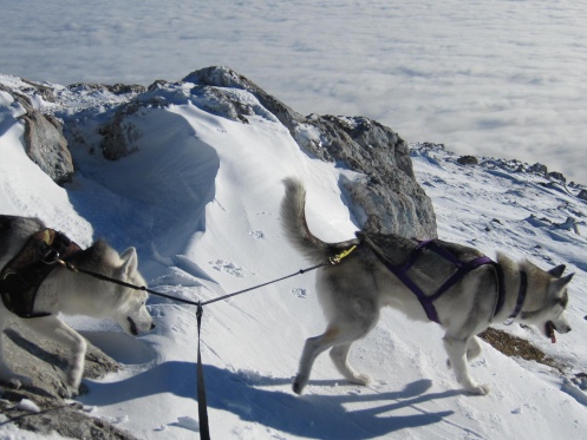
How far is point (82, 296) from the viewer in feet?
15.6

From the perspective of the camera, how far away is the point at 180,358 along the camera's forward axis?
220 inches

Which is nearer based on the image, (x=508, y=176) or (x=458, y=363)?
(x=458, y=363)

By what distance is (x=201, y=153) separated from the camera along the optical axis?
10144 millimetres

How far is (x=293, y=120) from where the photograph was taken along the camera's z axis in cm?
1243

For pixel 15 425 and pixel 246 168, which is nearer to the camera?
pixel 15 425

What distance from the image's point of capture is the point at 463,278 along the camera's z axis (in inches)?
252

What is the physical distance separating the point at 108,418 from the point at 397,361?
12.1ft

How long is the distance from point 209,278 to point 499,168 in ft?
125

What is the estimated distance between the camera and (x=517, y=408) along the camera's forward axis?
21.7 feet

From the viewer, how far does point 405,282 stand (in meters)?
6.20

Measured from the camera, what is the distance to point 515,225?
29.6 metres

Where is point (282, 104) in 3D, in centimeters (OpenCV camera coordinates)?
(-23, -242, 1289)

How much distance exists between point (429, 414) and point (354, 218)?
5254 millimetres

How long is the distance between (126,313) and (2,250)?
1103 mm

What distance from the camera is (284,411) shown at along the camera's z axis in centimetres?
556

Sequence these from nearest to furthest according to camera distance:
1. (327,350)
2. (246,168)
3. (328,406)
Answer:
(328,406)
(327,350)
(246,168)

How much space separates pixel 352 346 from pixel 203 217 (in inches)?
110

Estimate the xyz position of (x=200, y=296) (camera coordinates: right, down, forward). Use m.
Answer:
(-1.06, 0.87, 6.97)

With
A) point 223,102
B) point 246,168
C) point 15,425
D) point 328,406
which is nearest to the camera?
point 15,425

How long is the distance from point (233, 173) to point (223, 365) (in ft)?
14.4

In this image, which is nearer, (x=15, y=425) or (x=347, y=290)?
(x=15, y=425)

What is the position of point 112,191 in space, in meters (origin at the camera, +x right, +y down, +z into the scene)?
(-3.05, -0.48, 10.32)
